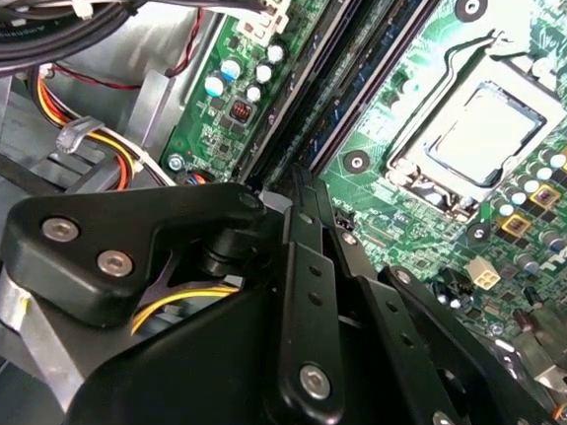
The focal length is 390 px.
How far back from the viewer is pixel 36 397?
6.94 inches

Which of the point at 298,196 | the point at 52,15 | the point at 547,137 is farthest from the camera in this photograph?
the point at 547,137

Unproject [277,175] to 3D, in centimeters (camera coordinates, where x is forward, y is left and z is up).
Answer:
(18.8, 0.3, 1.8)

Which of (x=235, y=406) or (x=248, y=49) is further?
(x=248, y=49)

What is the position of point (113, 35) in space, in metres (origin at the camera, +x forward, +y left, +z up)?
(0.175, 0.077, 0.080)

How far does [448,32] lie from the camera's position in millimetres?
155

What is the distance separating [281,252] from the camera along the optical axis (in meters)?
0.101

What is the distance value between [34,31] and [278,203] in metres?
0.090

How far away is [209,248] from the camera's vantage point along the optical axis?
0.112m

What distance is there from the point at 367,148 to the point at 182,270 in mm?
109

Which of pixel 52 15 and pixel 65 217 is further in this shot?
pixel 52 15

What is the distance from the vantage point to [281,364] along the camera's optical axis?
6.4 centimetres

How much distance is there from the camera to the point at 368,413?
0.072 meters

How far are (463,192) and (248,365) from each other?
150 millimetres

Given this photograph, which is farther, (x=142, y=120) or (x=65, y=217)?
(x=142, y=120)

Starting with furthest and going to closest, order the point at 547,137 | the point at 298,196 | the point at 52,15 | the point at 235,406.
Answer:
the point at 547,137 > the point at 298,196 > the point at 52,15 > the point at 235,406

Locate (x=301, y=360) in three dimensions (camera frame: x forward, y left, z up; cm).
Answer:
(6.7, -0.3, -2.5)

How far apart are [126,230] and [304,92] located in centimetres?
10.5

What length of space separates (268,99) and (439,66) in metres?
0.071

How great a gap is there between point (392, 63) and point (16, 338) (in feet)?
0.505

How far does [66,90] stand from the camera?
185mm

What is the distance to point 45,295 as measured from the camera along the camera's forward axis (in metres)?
0.070

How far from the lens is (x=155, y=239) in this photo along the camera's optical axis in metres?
0.087
